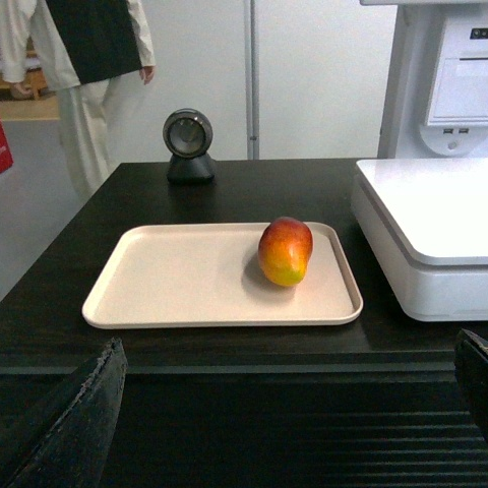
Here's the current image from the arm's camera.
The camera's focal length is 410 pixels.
Input: Does the dark red mango at (285, 251) measure wider than 1 in across? (Y/N)
Output: Y
Input: Say the depth of the beige tray at (172, 295). Answer in inches. A rough figure will do. Leave out the unit.
Output: 19
Input: The dark red mango at (285, 251) is how far from the camera (inches)? A rough figure will do. Leave out the unit.
Output: 18
